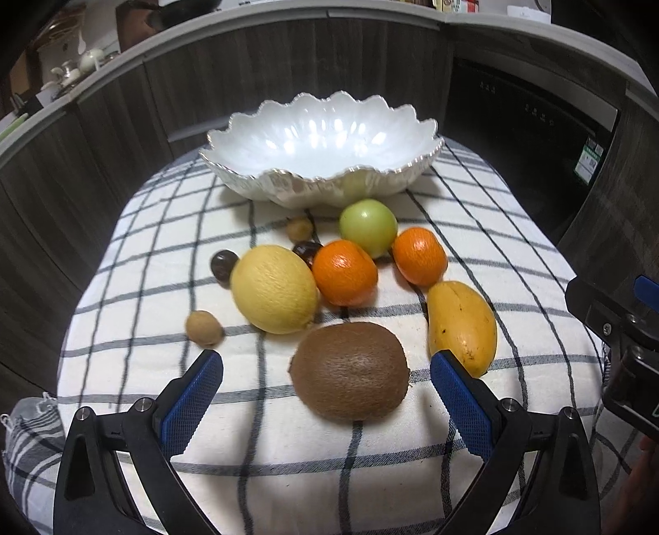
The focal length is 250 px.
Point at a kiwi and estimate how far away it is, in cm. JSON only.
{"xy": [349, 370], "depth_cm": 10.9}
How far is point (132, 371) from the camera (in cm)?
15.1
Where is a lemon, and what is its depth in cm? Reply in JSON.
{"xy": [273, 284], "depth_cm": 14.2}
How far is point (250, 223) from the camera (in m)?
0.249
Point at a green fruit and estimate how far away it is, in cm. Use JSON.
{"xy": [367, 222], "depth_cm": 18.5}
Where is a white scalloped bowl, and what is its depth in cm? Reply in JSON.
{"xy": [340, 149], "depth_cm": 33.0}
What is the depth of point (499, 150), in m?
0.487
